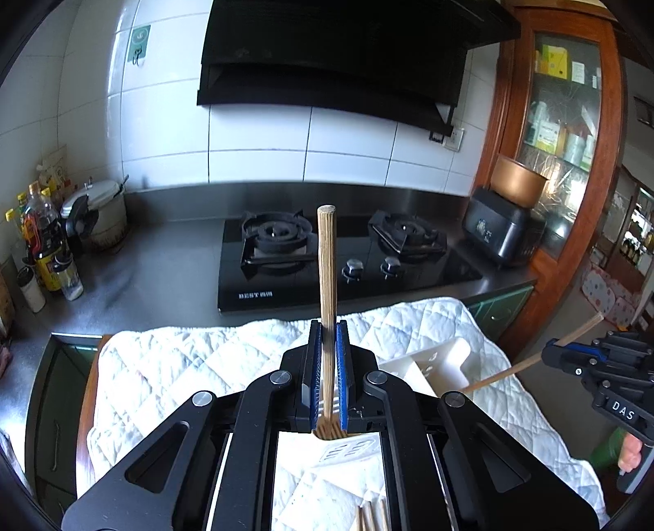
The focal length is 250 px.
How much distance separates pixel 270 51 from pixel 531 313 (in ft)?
4.449

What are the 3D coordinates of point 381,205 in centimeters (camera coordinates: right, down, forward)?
(20.5, -23.4, 97.5)

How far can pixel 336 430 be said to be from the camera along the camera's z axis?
160mm

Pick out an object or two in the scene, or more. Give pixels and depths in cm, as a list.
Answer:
- wooden chopstick (327,262): 10.5 cm
- holder (442,368): 26.8 cm

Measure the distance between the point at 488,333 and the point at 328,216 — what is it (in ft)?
3.322

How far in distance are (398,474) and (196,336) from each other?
411 millimetres

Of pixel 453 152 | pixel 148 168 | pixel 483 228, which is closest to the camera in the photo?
pixel 148 168

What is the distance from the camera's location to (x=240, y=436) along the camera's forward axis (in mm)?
51

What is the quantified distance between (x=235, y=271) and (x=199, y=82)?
60.4 centimetres

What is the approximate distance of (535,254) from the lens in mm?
805

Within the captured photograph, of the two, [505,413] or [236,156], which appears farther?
[236,156]

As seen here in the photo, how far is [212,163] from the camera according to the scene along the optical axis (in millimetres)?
720

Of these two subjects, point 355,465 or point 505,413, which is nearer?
point 355,465

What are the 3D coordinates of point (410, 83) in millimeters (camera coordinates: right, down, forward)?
(272, -609, 659)

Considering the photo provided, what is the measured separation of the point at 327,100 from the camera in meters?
0.655

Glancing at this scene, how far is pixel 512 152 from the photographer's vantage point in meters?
0.851

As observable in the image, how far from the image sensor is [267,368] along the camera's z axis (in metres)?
0.351

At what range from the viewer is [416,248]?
751mm
